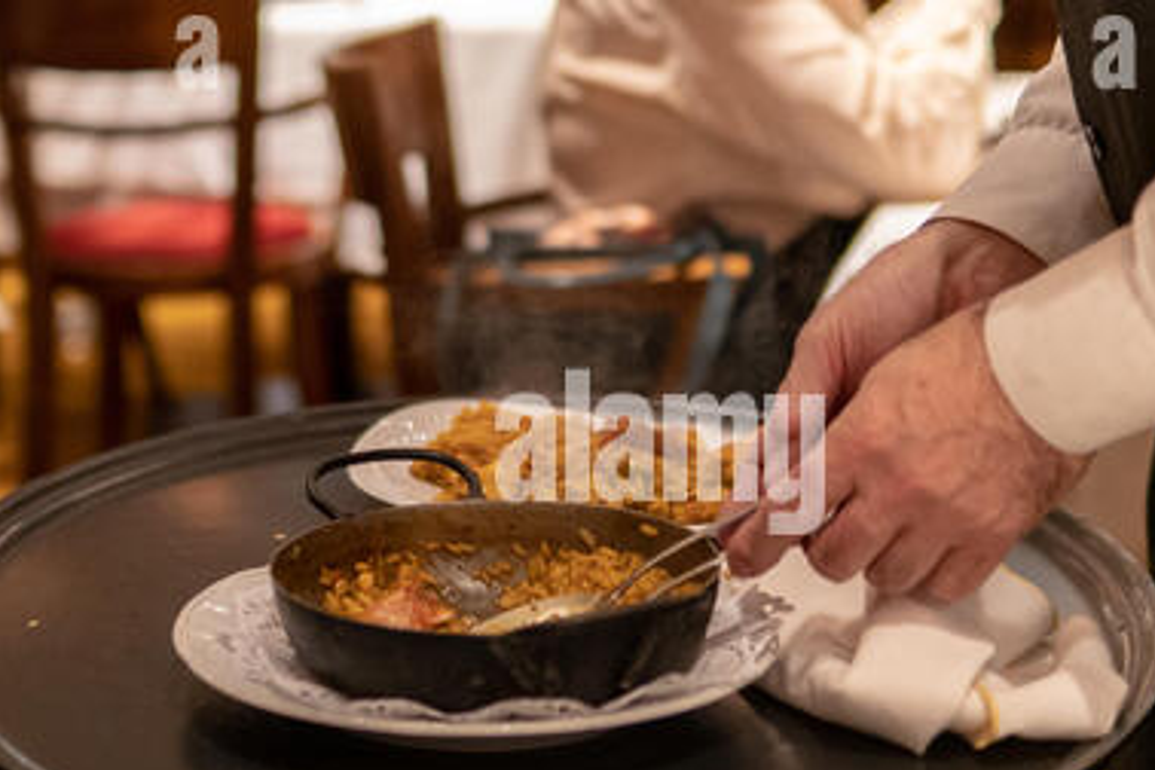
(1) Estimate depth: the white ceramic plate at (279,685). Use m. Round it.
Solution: 1.14
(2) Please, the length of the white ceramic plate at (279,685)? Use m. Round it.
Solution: 0.25
